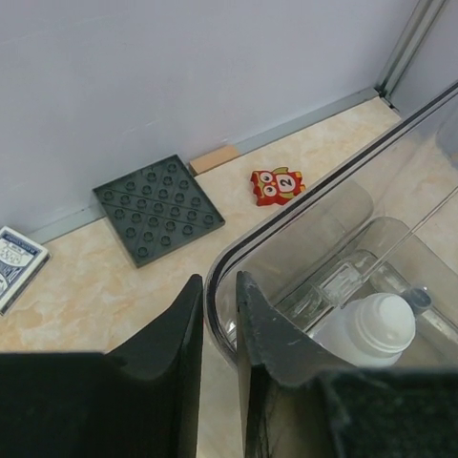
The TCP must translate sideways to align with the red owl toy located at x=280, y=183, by 8.2cm right.
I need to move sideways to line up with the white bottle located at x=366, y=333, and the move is 8.2cm right.
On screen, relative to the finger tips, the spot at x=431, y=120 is higher.
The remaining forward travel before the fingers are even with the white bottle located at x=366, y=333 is 2.2cm.
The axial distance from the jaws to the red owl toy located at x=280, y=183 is 33.7cm.
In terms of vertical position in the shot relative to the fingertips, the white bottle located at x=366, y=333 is further down.
